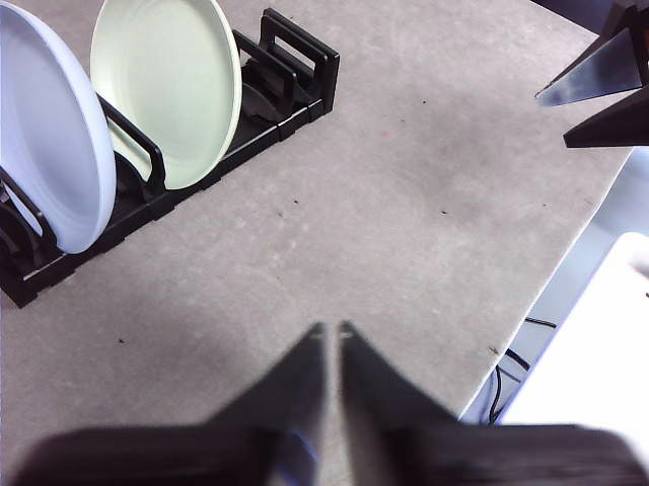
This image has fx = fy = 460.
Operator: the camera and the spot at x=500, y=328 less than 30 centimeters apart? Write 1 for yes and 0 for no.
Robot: 0
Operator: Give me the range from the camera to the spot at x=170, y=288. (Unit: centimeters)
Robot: 42 centimeters
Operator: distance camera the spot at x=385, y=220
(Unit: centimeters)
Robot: 50 centimeters
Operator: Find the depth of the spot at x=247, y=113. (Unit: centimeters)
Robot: 55 centimeters
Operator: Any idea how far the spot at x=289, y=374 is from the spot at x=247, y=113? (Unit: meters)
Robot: 0.49 meters
